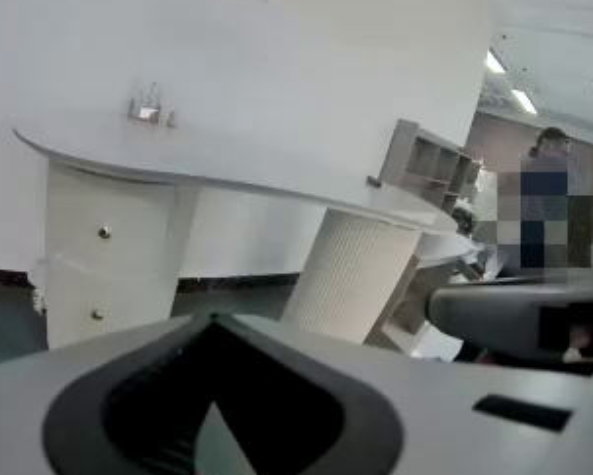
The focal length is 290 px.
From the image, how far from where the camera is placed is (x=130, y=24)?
61.9cm

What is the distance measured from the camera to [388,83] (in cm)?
128.2

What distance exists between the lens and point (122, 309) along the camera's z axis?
0.600 m

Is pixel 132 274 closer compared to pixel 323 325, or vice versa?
pixel 132 274

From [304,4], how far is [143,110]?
0.705 metres

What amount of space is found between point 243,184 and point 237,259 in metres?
0.820

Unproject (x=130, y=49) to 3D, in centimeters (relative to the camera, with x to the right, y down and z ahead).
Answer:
(-47.0, -55.7, 65.8)

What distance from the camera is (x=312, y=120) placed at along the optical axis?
3.739 feet

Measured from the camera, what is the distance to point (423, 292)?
5.987 feet

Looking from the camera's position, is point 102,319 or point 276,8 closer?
point 102,319

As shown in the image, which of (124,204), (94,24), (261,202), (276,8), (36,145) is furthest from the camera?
(261,202)

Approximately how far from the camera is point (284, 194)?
1.805 feet

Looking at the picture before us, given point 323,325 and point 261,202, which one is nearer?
point 323,325

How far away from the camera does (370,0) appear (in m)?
1.031

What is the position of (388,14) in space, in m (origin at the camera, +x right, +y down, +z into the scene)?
(0.471, -0.949, 1.113)

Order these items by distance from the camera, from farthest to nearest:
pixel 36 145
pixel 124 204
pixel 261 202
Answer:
pixel 261 202 → pixel 124 204 → pixel 36 145

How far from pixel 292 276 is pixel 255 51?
1.050 m

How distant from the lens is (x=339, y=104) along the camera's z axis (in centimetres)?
118.0

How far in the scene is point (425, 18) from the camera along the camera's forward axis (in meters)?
1.251

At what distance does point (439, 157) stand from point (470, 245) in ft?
1.941

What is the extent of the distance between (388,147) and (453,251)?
0.710 meters

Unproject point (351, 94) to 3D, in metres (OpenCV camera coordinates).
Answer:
(0.257, -0.591, 1.190)

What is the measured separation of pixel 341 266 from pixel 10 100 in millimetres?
1082
